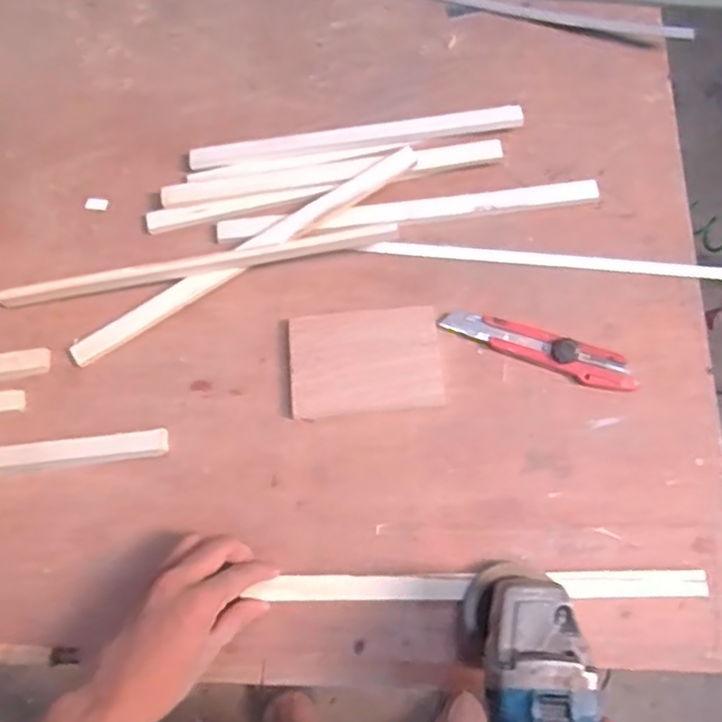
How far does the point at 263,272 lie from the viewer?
23.52 inches

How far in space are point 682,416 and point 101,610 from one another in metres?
0.496

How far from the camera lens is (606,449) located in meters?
0.544

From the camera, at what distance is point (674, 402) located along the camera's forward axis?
21.77 inches

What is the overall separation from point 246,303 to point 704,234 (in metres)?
1.179

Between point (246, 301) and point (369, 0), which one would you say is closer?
point (246, 301)

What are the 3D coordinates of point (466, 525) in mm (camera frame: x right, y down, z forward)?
(85, 132, 534)

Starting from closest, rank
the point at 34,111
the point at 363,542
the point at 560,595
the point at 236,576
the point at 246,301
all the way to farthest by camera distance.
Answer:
the point at 560,595, the point at 236,576, the point at 363,542, the point at 246,301, the point at 34,111

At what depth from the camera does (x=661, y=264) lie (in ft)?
1.952

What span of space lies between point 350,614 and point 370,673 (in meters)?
0.045

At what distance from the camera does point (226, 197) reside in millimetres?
626

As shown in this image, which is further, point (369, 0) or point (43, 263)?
point (369, 0)

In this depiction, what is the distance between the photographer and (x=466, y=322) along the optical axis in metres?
0.578

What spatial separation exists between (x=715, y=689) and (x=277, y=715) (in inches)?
31.86

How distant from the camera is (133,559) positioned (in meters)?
0.532

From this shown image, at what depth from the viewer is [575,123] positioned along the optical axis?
0.647m

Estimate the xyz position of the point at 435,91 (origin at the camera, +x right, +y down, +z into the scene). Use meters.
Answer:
(0.074, -0.270, 0.668)

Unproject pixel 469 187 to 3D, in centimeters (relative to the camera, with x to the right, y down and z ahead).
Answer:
(10.1, -16.1, 62.0)

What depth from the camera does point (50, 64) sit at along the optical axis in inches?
26.87

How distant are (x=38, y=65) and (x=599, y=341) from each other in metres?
0.619

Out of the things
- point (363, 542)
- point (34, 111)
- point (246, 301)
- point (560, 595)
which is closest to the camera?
point (560, 595)

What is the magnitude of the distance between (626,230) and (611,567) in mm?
297
